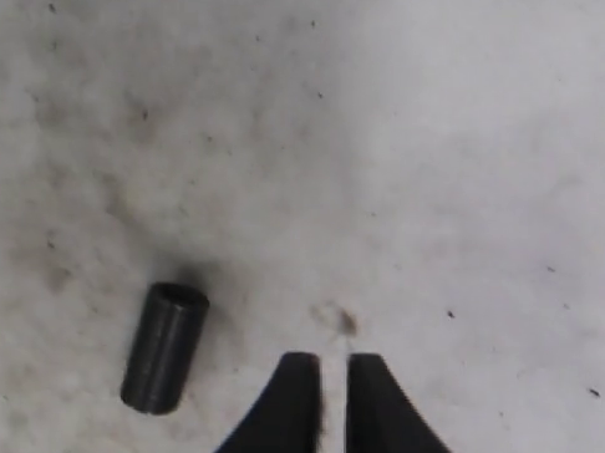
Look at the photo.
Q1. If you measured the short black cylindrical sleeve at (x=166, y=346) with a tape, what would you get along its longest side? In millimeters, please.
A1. 38 mm.

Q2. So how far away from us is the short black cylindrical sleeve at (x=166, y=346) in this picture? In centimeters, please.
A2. 17.6 cm.

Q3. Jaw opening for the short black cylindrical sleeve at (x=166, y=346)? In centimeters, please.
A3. 1.8 cm.

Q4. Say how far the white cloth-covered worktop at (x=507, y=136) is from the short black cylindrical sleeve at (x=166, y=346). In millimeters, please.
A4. 114 mm.

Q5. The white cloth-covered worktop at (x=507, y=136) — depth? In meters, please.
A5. 0.176 m.

